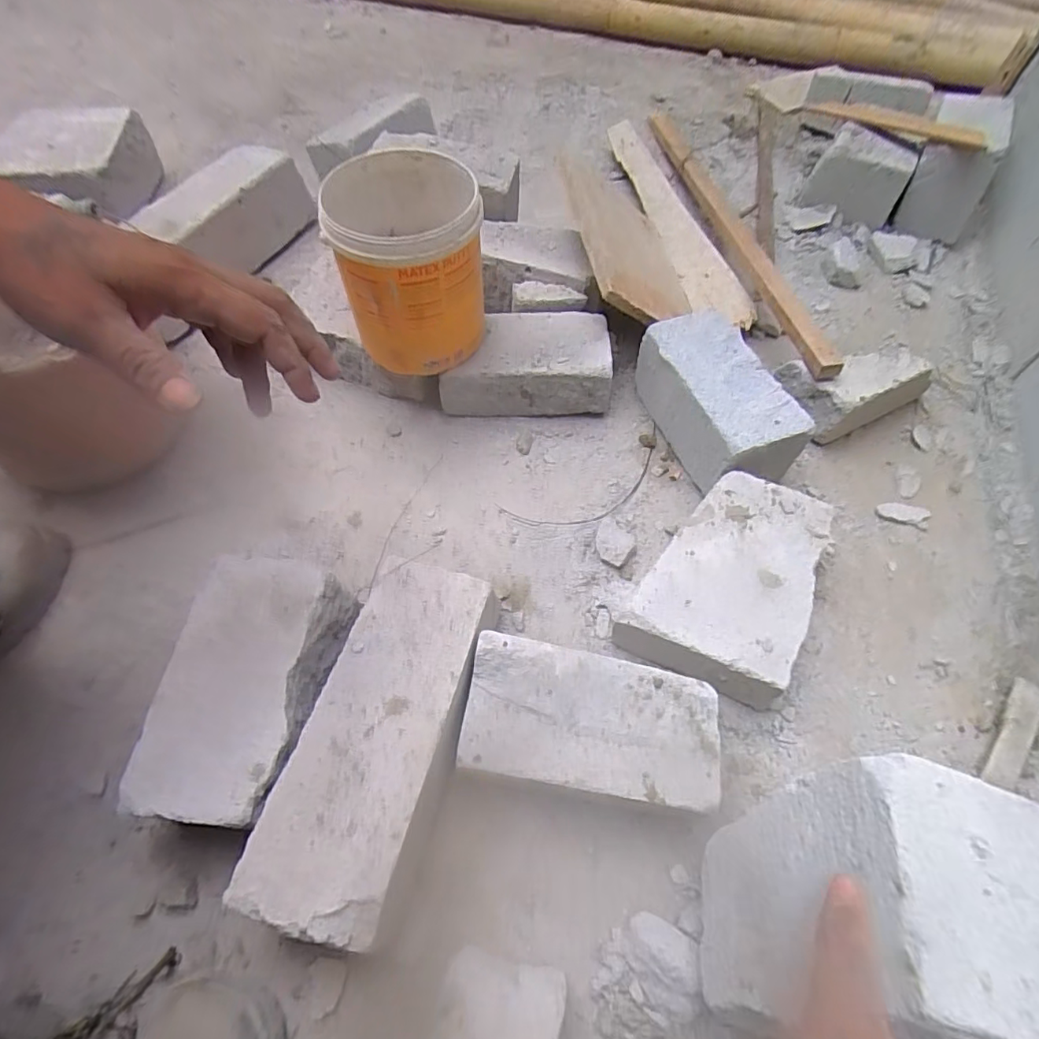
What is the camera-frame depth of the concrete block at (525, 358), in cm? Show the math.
Edges: (438, 379), (612, 375)
Physical size across the line of sight ≈ 21.6 cm
Apparent size = √((612 - 438)² + (379 - 375)²) = 174 px
Focal length ≈ 550 px
Distance = focal length × physical size / apparent size = 550 × 21.6 / 174 = 68.3 cm
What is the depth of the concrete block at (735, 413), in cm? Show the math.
Edges: (649, 326), (777, 481)
Physical size across the line of sight ≈ 23.4 cm
Apparent size = √((777 - 649)² + (481 - 326)²) = 201 px
Distance = focal length × physical size / apparent size = 550 × 23.4 / 201 = 64.0 cm
